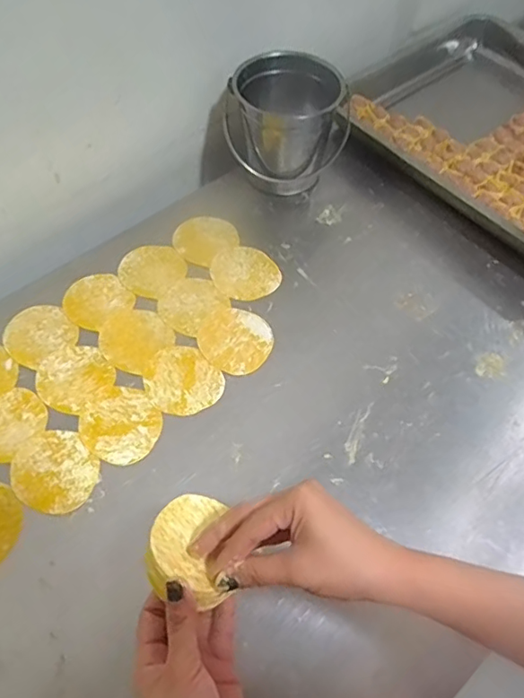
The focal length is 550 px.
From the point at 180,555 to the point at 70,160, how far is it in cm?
47.1

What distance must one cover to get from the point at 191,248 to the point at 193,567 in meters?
0.427

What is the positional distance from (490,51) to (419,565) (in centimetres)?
89.3

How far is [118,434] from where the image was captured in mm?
559

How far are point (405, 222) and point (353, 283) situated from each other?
0.126m

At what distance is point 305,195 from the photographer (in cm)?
75.3

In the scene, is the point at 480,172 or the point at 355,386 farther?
the point at 480,172

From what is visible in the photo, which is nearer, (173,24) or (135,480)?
(135,480)

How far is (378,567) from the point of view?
32.9 cm

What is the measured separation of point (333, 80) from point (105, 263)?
364 mm

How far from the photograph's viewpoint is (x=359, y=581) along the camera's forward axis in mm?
329

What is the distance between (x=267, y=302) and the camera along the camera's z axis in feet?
2.125

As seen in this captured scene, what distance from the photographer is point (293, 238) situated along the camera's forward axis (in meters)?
0.710

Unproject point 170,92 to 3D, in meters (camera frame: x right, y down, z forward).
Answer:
(-0.121, -0.337, 0.721)

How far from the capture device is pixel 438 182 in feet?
2.314

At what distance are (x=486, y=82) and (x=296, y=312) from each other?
626 millimetres

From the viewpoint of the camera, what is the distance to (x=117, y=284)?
0.660m

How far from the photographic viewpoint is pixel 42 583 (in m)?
0.482

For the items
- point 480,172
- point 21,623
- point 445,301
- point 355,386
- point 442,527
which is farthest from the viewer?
point 480,172

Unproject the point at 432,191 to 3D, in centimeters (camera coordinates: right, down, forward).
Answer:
(22.7, -20.9, 72.9)

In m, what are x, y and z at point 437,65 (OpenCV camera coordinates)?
(0.319, -0.515, 0.999)

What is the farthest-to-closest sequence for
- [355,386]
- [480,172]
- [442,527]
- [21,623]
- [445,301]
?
[480,172] → [445,301] → [355,386] → [442,527] → [21,623]

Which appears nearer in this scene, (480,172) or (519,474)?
(519,474)
